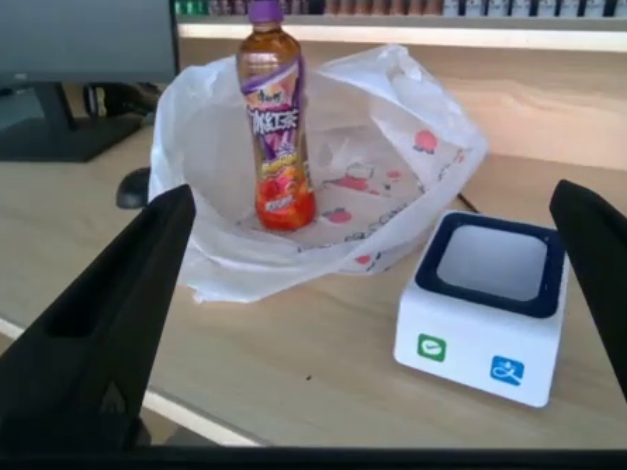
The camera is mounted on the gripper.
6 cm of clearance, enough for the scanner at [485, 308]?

no

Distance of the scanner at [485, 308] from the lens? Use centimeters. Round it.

29 cm

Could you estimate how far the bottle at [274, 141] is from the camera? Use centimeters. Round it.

45 cm

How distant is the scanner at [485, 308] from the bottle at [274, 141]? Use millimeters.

255 mm

